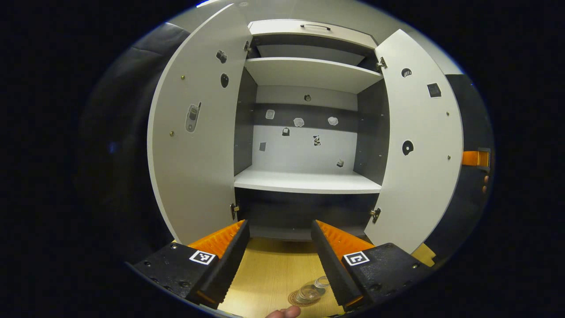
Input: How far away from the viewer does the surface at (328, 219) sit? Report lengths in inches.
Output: The surface at (328, 219) sits about 19.8 inches away.
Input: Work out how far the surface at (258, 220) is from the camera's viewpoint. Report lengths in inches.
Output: 19.2 inches.
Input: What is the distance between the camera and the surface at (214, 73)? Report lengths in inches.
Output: Maybe 7.9 inches.
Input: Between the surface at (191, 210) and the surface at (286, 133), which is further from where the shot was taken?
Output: Looks like the surface at (286, 133).
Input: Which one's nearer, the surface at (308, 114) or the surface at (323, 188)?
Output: The surface at (323, 188), I think.
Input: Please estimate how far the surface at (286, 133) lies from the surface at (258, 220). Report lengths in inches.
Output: My estimate is 17.2 inches.
